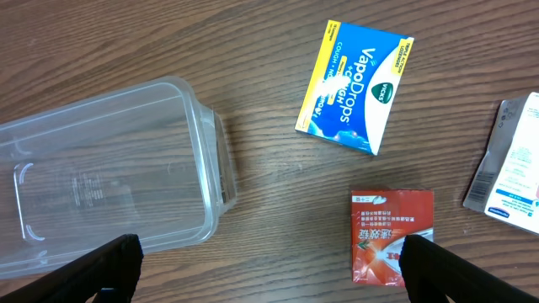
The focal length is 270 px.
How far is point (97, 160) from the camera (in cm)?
34.0
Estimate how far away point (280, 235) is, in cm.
29.6
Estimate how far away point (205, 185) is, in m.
0.211
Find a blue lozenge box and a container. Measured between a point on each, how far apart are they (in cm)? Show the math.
Blue lozenge box: pixel (364, 54), depth ≈ 25.5 cm
Container: pixel (116, 165), depth ≈ 33.5 cm
Difference in the image plane ≈ 29.7 cm
Depth difference = 33.5 − 25.5 = 8.0 cm
Straight-line distance = √(difference in the image plane² + depth difference²) = √(29.7² + 8.0²) = 30.8 cm
